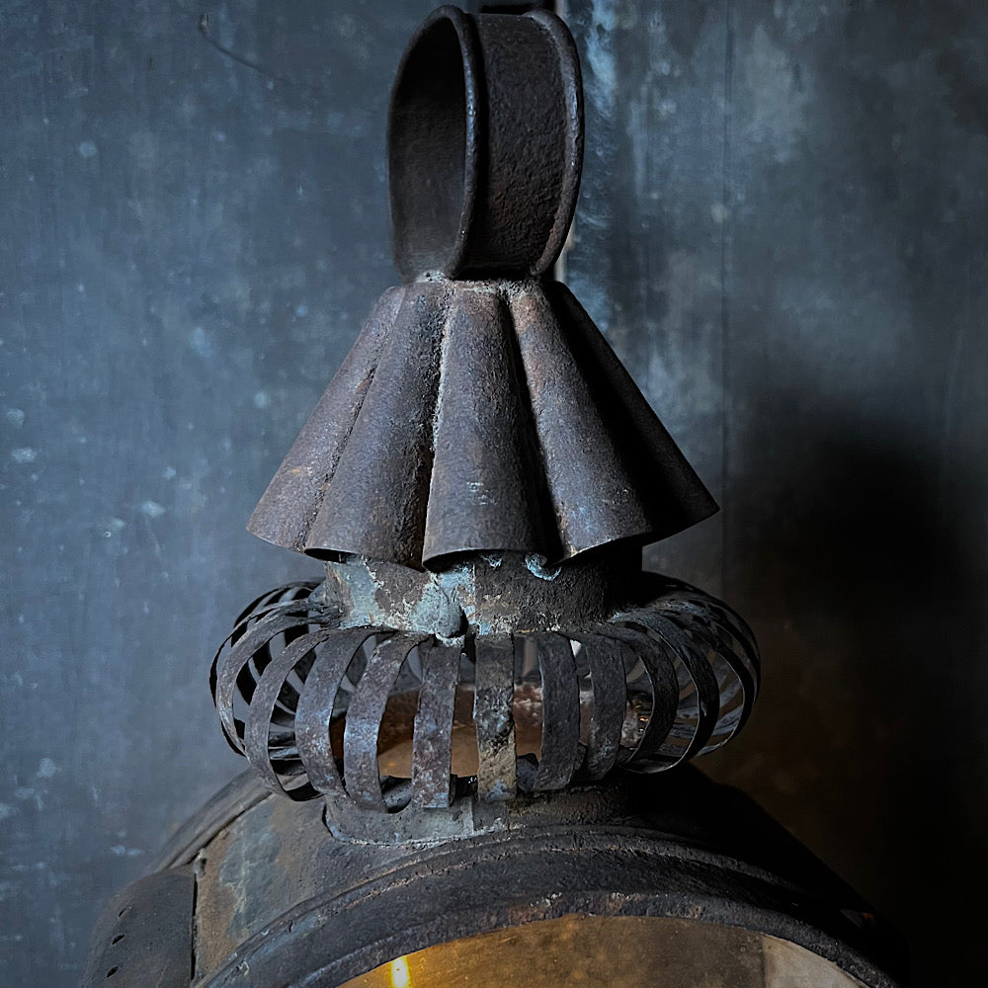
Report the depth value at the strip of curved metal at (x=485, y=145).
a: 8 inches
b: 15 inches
b
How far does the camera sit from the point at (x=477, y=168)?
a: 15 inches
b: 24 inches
a
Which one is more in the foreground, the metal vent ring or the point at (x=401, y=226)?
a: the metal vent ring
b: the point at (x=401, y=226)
a
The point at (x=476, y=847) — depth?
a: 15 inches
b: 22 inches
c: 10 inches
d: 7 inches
a
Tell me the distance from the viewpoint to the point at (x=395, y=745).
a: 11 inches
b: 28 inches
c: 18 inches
c
